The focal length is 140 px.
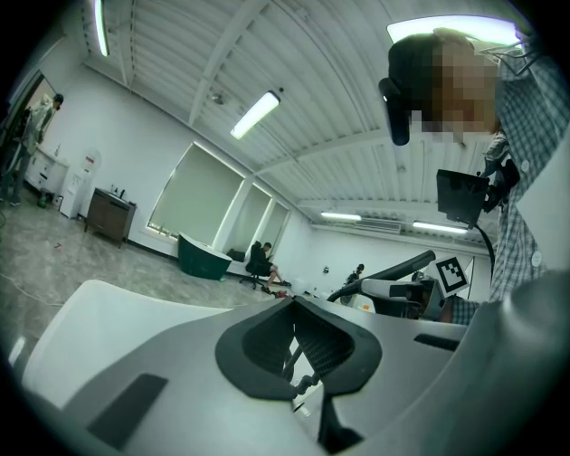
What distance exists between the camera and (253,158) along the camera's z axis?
3187 mm

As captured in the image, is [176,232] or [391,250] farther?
[391,250]

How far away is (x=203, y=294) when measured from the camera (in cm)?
191.1

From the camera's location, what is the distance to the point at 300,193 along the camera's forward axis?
4002 millimetres

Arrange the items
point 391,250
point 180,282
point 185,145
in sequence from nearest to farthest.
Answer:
point 180,282
point 185,145
point 391,250

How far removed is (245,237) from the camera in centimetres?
381.5

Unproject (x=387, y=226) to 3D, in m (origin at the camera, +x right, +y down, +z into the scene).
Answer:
(2.749, -0.036, 3.130)

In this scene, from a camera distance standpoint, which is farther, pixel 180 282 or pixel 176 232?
pixel 176 232

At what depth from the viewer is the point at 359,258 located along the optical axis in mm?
3859

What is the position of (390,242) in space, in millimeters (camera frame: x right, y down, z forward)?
(3120, 447, 3418)

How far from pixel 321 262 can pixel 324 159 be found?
3.428 meters

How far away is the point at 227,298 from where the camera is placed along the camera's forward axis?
7.162 ft

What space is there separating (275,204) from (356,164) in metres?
2.697

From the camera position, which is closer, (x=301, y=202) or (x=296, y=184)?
(x=296, y=184)

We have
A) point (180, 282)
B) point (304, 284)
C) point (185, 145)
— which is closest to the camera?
point (180, 282)

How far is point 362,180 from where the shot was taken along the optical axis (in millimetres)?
2464

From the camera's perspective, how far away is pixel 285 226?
177.43 inches

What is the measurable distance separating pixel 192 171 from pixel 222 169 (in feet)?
2.432

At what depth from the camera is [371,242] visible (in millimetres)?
3795

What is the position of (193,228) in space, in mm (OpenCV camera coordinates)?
(-2200, 11, 2931)

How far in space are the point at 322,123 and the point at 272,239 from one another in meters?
3.395

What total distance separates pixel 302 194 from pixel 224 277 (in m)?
3.187

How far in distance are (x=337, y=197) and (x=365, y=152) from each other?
66.10 inches
